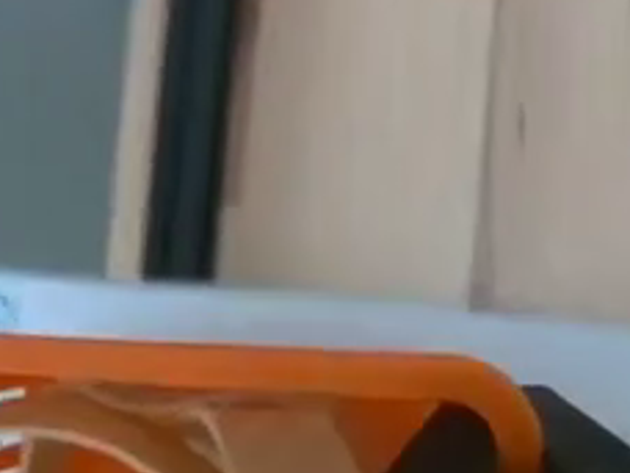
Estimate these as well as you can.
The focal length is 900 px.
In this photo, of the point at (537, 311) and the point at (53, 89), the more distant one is the point at (53, 89).
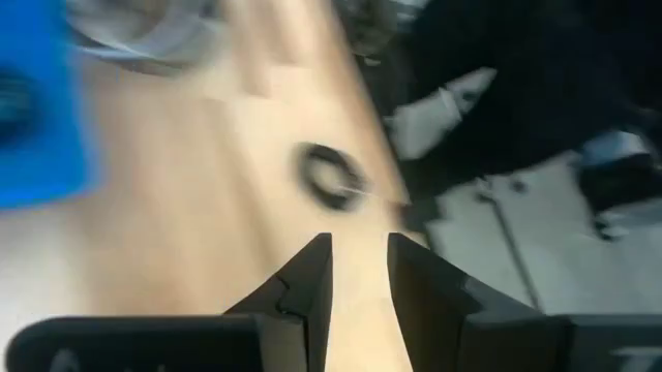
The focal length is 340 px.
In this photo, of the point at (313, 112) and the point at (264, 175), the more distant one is the point at (313, 112).
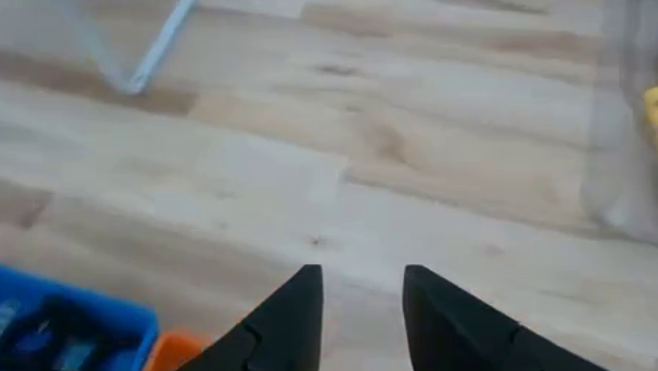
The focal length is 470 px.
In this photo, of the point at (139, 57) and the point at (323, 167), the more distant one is the point at (139, 57).
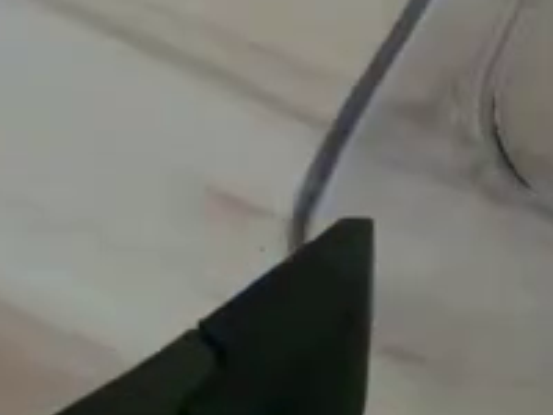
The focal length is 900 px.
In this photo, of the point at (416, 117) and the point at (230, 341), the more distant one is the point at (416, 117).
